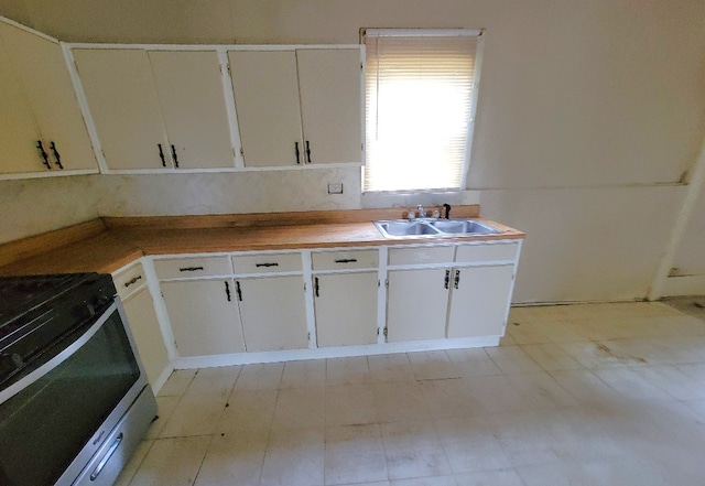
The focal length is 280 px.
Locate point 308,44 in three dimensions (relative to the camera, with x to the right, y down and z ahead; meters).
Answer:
(-0.30, -1.36, 1.93)

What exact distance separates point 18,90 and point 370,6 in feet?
6.94

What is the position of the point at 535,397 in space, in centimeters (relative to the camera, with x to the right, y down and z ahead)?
(117, 99, 180)

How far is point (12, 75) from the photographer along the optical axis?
56.4 inches

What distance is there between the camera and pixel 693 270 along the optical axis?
282 cm

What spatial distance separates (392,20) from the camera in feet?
6.58

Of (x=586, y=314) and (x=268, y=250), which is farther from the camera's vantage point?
(x=586, y=314)

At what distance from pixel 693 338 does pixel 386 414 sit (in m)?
2.66

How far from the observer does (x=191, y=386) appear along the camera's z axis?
1.95m

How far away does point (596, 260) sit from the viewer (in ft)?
8.96

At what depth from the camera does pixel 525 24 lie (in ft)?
6.86

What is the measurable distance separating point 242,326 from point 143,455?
0.81 metres

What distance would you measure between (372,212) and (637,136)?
7.70 feet

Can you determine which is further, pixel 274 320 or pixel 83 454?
pixel 274 320

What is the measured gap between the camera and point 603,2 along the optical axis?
6.84 ft

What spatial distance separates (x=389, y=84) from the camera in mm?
2141

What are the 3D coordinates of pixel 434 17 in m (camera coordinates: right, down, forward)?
(0.59, -1.62, 2.02)

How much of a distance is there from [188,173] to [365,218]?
1.41 m

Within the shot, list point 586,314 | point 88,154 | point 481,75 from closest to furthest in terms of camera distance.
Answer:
point 88,154 < point 481,75 < point 586,314

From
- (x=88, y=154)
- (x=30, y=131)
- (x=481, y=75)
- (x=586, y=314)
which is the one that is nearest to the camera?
(x=30, y=131)

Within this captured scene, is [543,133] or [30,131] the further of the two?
[543,133]

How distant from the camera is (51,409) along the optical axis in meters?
1.05

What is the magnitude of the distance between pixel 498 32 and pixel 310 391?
290 centimetres
